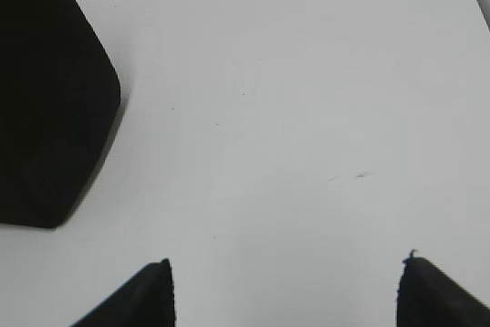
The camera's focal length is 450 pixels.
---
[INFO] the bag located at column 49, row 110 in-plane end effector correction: Left 0.159 meters, up 0.002 meters
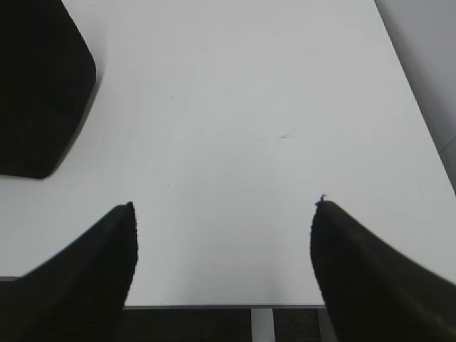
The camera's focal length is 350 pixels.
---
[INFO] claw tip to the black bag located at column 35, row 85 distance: 0.262 meters
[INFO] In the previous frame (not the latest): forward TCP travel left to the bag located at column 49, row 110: 0.212 meters
